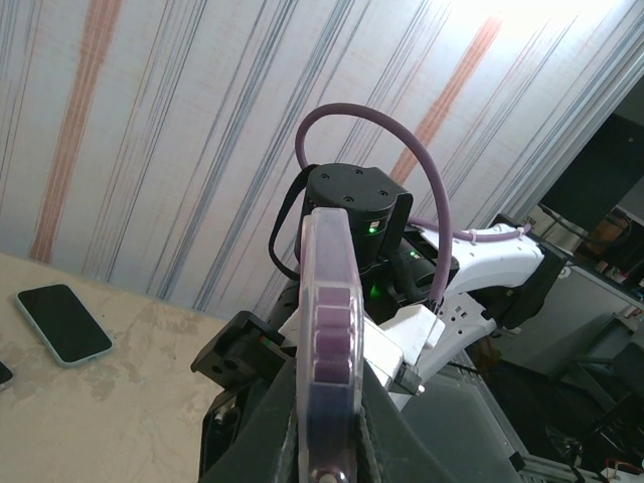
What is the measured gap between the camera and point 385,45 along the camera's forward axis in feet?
2.02

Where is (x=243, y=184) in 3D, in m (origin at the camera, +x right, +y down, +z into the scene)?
(-0.132, -0.096, 0.693)

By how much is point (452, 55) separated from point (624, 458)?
300.7cm

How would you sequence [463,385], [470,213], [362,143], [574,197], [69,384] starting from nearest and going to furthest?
[69,384], [362,143], [470,213], [574,197], [463,385]

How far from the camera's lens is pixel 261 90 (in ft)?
2.05

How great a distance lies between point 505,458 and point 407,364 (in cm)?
83.6

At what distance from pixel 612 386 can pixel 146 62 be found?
370.4 cm

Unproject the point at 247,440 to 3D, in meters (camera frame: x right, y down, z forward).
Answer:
(-0.011, 0.032, 0.061)

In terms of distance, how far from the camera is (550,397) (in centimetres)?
299.9

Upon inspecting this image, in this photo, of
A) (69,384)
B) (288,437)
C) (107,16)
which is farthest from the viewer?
(107,16)

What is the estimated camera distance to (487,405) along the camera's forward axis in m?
0.95

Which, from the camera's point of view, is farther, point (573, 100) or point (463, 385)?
point (463, 385)

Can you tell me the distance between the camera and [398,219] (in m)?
0.26

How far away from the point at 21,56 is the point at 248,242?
0.44 metres

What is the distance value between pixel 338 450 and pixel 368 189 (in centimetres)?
19.2

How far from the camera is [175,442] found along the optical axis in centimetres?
50.4

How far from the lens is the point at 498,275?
0.40 metres

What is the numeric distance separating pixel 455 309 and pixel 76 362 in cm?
49.6

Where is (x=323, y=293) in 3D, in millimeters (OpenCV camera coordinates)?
(1, 10, 71)

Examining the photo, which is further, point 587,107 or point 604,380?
point 604,380

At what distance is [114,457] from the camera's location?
45.4 centimetres

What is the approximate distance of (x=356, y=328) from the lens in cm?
6.9

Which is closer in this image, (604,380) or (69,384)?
(69,384)
